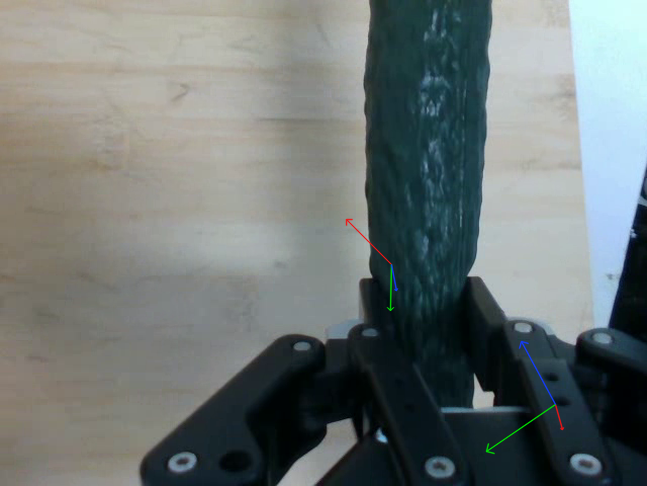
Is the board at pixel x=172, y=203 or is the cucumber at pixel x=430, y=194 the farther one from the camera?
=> Looking at the board at pixel x=172, y=203 and the cucumber at pixel x=430, y=194, the one further back is the board.
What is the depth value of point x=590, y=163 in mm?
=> In camera coordinates, point x=590, y=163 has a depth of 306 mm.
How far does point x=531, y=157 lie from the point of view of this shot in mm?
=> Point x=531, y=157 is at a depth of 297 mm.
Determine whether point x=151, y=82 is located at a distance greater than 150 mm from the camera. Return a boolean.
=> True
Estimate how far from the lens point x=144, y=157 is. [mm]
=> The estimated depth of point x=144, y=157 from the camera is 272 mm.
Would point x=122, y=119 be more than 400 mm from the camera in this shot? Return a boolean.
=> False
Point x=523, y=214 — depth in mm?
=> The distance between the camera and point x=523, y=214 comes out to 293 mm.
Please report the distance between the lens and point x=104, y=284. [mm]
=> The distance from the camera to point x=104, y=284 is 262 mm.
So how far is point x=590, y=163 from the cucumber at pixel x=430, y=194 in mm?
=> The cucumber at pixel x=430, y=194 lies at a distance from point x=590, y=163 of about 171 mm.
